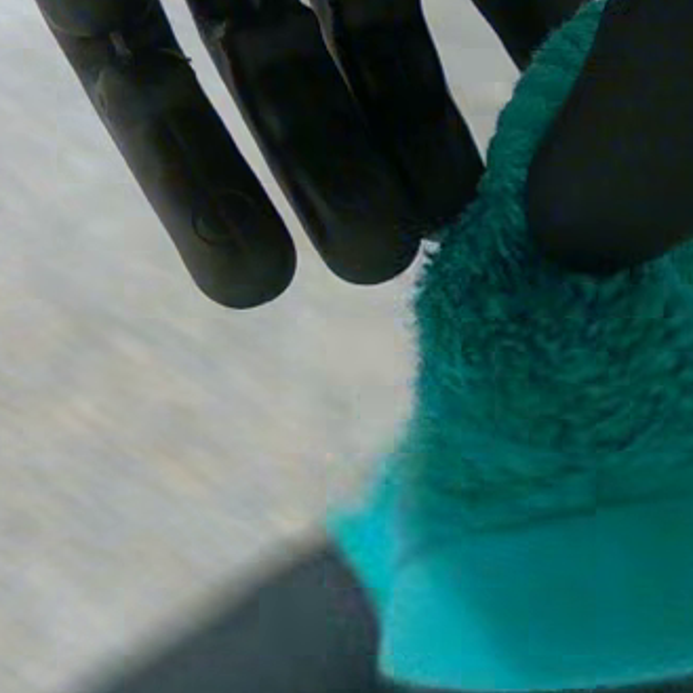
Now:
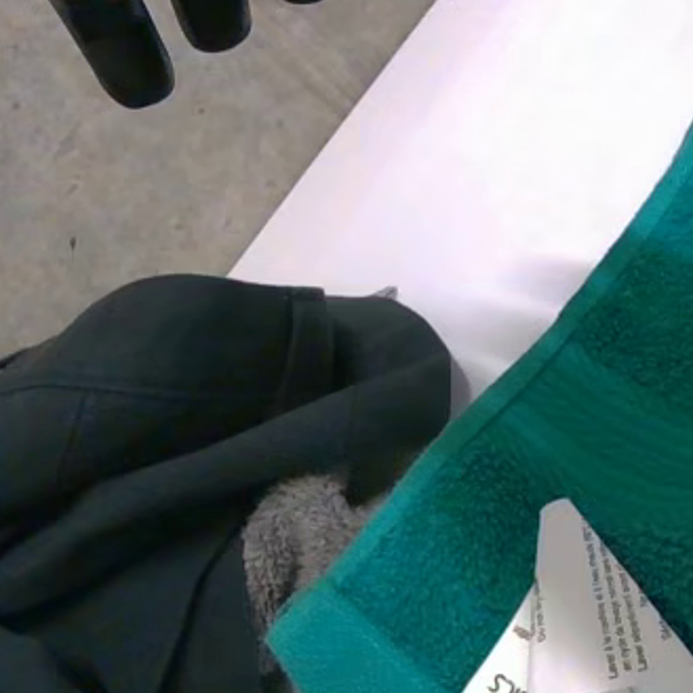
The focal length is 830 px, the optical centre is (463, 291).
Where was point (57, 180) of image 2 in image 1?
[321, 340]
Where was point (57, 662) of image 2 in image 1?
out of view
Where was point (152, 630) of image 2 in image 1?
out of view
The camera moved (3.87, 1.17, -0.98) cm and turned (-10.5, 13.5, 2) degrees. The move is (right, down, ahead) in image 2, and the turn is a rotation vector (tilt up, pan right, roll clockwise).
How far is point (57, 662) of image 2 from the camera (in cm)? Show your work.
Same point in image 1: out of view, so can't triangulate
Estimated depth ≈ 21.1 cm
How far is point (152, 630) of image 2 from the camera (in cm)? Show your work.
Same point in image 1: out of view, so can't triangulate
Estimated depth ≈ 22.1 cm
